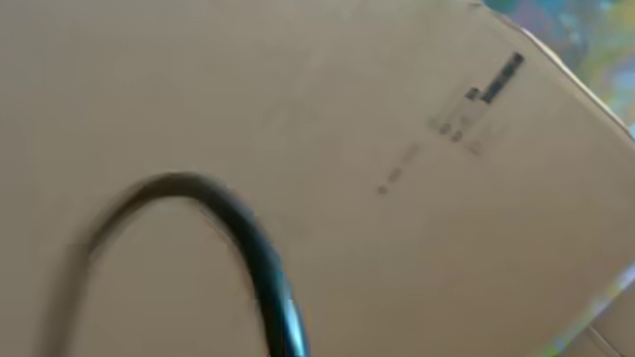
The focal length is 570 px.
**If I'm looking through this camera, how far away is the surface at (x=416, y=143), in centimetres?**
approximately 67.0 centimetres

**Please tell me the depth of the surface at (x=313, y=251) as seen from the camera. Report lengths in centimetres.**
approximately 70.0 centimetres

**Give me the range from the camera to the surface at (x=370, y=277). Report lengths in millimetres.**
approximately 773 millimetres

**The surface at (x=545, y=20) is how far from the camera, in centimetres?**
approximately 142.8 centimetres

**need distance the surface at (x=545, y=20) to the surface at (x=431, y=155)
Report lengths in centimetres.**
approximately 92.3 centimetres

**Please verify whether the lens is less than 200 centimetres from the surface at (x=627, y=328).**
yes

